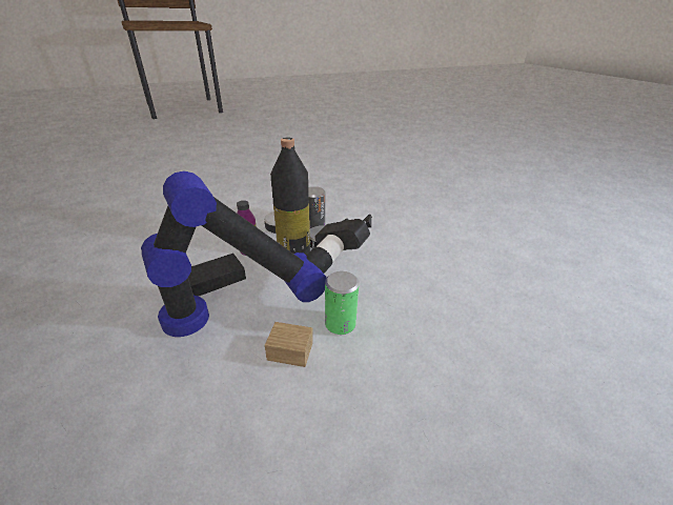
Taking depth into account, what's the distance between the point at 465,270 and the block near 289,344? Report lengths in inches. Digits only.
20.2
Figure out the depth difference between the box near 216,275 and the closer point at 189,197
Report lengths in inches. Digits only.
9.4
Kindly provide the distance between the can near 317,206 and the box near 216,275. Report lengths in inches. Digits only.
13.4
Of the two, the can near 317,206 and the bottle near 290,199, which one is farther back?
can
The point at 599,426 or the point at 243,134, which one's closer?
point at 599,426
